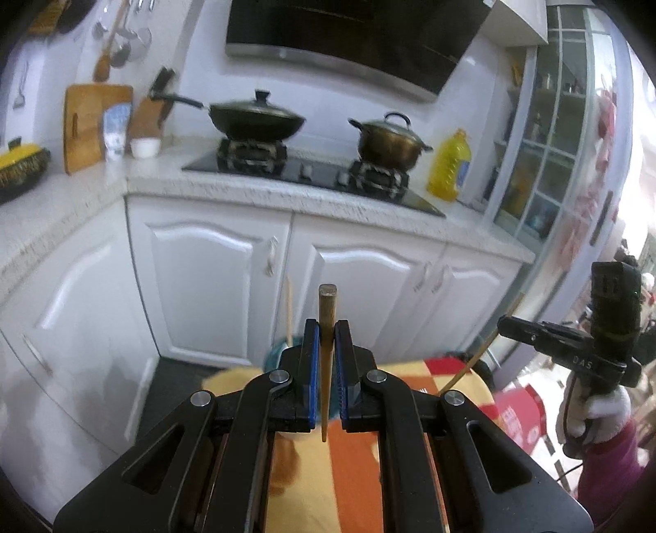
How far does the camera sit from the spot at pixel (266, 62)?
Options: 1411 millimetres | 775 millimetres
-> 775 millimetres
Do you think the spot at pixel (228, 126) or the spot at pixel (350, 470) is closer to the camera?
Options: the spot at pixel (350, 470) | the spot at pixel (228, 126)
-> the spot at pixel (350, 470)
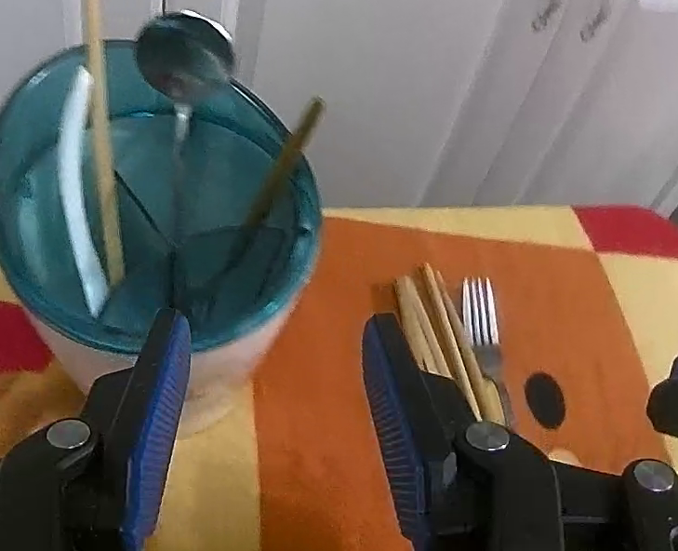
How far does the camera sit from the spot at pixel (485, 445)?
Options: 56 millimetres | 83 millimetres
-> 83 millimetres
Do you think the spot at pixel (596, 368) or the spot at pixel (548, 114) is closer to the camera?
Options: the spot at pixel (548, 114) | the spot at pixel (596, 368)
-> the spot at pixel (596, 368)
